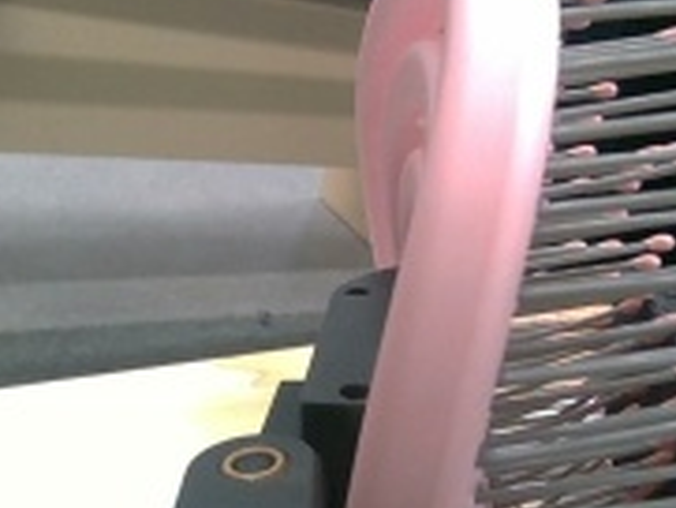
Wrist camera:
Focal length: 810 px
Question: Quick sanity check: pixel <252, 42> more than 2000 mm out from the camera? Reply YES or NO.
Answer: NO.

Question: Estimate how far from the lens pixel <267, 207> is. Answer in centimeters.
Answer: Somewhere near 228.1 cm.

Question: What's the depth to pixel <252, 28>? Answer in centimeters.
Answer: 149.7 cm, roughly.

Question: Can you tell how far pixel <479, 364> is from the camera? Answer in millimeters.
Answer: The depth is 62 mm.

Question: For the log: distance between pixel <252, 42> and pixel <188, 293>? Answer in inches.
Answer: It's about 22.6 in.

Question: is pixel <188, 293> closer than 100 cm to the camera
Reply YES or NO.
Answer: NO.

